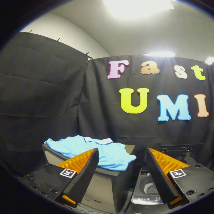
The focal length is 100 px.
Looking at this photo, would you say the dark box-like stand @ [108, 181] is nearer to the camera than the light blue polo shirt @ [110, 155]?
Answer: Yep
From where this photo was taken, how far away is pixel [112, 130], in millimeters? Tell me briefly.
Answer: From where the picture was taken, pixel [112, 130] is about 1025 millimeters away.
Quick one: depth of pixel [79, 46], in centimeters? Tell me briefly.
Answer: Along the camera's viewing axis, pixel [79, 46] is 145.3 centimeters out.
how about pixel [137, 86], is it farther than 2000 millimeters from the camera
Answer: Nope
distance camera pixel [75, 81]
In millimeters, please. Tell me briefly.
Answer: The range from the camera to pixel [75, 81] is 1107 millimeters.
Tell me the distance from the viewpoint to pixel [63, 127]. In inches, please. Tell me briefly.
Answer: The distance between the lens and pixel [63, 127] is 35.9 inches.
